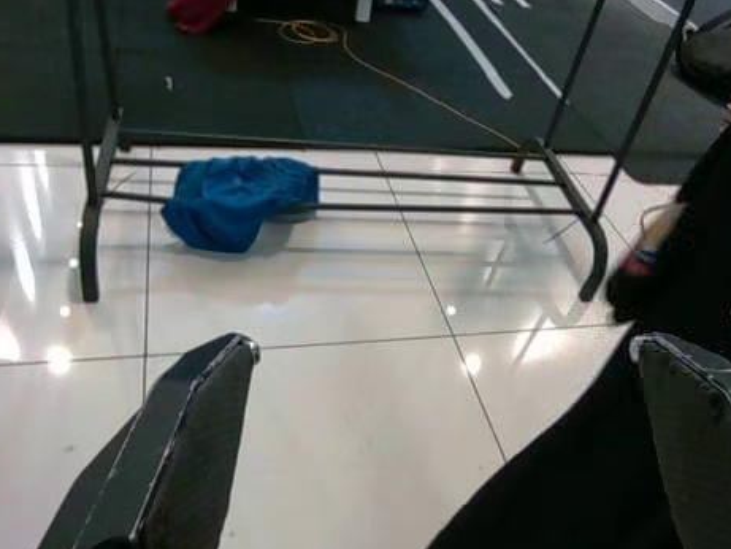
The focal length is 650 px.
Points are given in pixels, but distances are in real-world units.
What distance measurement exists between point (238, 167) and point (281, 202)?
0.358ft

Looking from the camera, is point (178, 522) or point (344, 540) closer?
point (178, 522)

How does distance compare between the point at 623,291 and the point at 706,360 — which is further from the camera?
the point at 623,291

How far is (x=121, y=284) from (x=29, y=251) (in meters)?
0.186

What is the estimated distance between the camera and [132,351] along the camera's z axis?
1.103m

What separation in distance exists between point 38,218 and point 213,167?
36.2cm

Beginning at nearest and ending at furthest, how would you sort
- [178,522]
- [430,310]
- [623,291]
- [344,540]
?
[178,522], [623,291], [344,540], [430,310]

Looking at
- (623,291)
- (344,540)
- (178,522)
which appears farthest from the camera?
(344,540)

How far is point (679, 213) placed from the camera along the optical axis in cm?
46.5

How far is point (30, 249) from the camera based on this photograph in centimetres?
123.3

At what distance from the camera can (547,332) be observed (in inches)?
50.06

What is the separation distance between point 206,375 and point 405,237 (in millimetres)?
1344

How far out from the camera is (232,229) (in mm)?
1260

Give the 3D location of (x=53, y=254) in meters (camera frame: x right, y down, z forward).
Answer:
(-0.583, -0.038, 1.232)

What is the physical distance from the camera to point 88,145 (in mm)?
1137

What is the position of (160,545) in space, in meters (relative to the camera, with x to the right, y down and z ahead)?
(-0.023, 0.030, 0.073)

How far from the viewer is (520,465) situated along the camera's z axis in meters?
0.636

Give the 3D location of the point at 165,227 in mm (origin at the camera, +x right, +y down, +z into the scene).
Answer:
(-412, -99, 1355)

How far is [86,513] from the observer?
72 mm

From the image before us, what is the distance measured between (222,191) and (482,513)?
0.800m

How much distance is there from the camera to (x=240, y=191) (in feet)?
4.085

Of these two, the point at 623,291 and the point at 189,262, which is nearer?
the point at 623,291

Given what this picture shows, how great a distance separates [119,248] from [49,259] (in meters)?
0.124
